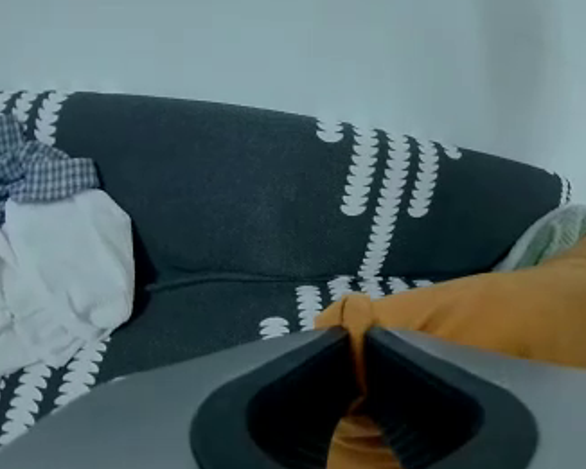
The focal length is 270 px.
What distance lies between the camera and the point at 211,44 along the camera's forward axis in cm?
37.6

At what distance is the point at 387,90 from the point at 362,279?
38.3 cm

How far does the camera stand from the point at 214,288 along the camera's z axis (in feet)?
1.57

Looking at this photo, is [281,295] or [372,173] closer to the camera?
[372,173]

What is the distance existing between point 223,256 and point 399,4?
0.54m

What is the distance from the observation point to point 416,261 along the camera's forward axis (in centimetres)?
54.3

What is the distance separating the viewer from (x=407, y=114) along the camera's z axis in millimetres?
459

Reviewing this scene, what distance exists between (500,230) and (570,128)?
0.41 meters

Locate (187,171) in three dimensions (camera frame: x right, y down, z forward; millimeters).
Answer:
(-164, -93, 412)

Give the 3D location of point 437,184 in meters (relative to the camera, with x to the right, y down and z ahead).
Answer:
(0.276, -0.094, 0.465)

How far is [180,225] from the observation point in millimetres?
448

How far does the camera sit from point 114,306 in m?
0.37

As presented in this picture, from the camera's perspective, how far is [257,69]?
40.5cm

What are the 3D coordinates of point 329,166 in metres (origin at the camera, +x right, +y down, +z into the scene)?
(0.058, -0.112, 0.431)

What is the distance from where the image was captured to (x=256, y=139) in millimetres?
409

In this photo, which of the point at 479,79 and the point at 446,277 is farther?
the point at 446,277

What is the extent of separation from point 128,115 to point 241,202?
0.22 m

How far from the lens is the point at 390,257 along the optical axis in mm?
525

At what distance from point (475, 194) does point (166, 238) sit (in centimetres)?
60.4

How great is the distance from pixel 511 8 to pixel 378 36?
316 millimetres

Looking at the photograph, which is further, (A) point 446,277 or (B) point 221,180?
(A) point 446,277
